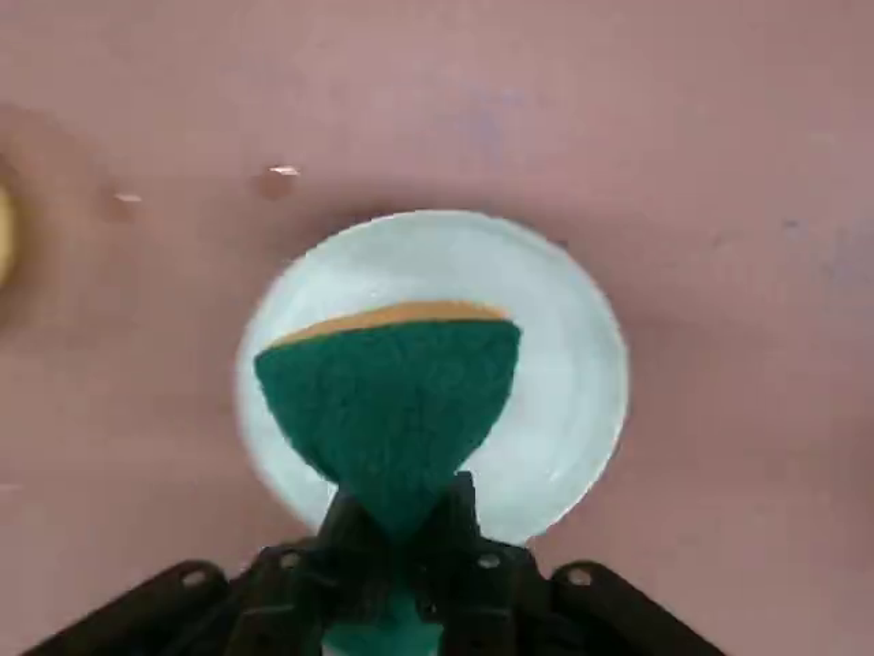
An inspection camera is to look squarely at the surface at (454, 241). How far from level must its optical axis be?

68 degrees

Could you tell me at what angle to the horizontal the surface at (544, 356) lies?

1 degree

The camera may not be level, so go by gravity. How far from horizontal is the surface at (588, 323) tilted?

38 degrees

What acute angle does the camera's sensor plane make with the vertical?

72 degrees

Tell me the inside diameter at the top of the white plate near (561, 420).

6.9 in

